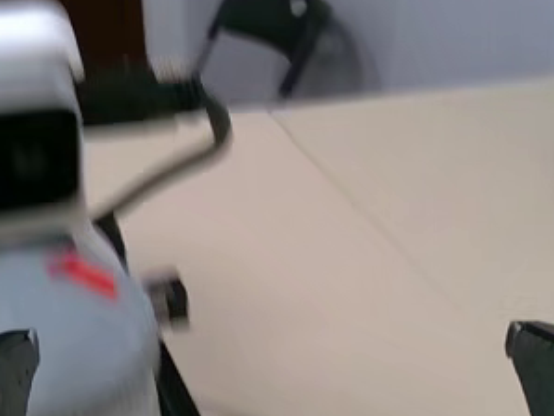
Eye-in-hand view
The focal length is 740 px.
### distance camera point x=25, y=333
approximately 9.7 cm

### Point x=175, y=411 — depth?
approximately 15.7 cm

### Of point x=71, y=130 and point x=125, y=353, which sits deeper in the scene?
point x=71, y=130

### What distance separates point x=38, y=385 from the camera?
approximately 11.0 cm

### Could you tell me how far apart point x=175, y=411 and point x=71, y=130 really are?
approximately 6.5 cm

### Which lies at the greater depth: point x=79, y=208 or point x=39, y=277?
point x=79, y=208

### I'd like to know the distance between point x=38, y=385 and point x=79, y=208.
approximately 7.3 cm

